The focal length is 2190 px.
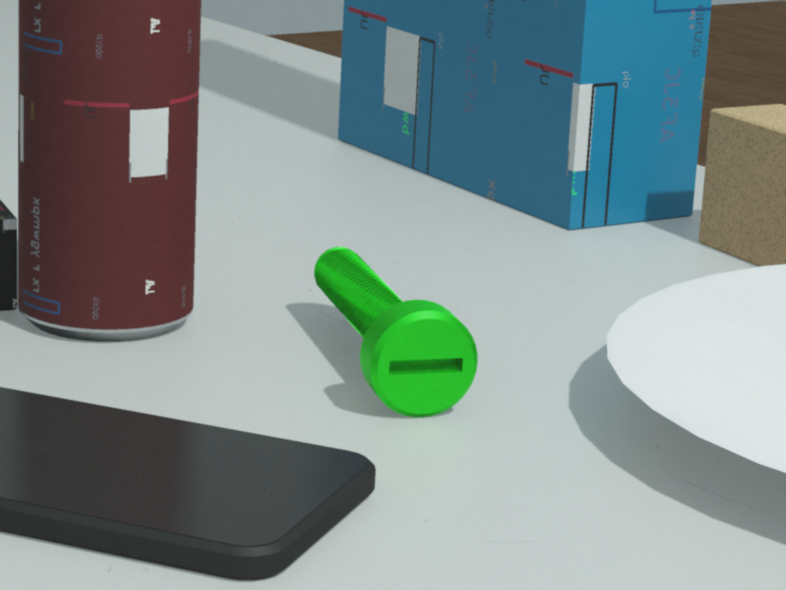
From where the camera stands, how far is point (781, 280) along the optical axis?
690 mm

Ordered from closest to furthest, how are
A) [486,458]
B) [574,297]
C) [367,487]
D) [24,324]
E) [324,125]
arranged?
[367,487], [486,458], [24,324], [574,297], [324,125]

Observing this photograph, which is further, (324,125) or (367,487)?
(324,125)

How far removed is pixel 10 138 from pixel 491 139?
20.7 cm

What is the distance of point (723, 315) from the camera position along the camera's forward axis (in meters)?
0.658

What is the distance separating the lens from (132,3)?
0.618 meters

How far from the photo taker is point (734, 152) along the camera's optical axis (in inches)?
30.43

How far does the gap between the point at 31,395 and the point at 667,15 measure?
32.6 cm

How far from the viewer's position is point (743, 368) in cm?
62.6

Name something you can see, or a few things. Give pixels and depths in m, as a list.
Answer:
- bolt (400,338): 0.587 m

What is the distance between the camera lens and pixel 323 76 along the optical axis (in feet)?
3.528

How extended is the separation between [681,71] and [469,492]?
310mm

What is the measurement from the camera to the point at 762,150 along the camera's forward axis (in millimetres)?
760

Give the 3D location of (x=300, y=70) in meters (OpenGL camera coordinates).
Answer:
(-0.046, 0.112, -1.089)

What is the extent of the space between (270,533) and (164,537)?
2.4 centimetres

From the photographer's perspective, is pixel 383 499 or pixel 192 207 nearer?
pixel 383 499

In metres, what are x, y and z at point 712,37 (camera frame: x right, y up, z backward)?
(0.873, 0.703, -5.979)

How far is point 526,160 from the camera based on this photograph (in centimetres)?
82.1
